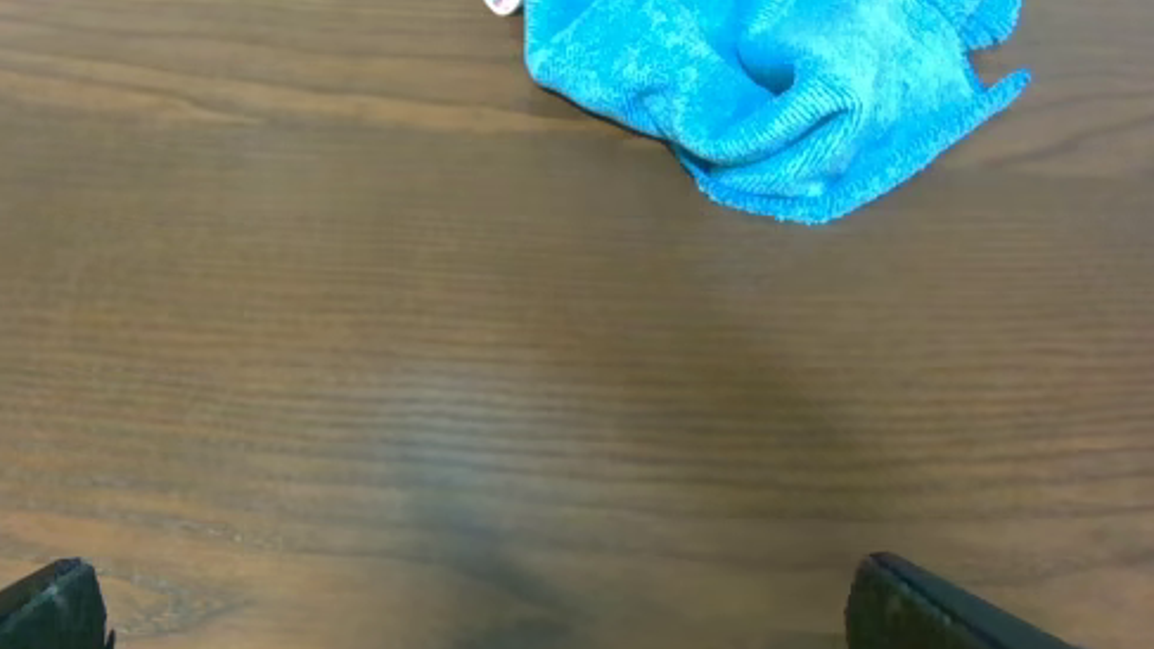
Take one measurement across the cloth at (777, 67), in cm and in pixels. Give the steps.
True size ≈ 17.3 cm
Edge pixels: (529, 67), (970, 67)
Size in the image = 970 - 529 = 441 px
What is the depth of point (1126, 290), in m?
0.266
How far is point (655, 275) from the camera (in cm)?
25.9
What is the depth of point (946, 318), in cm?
25.4
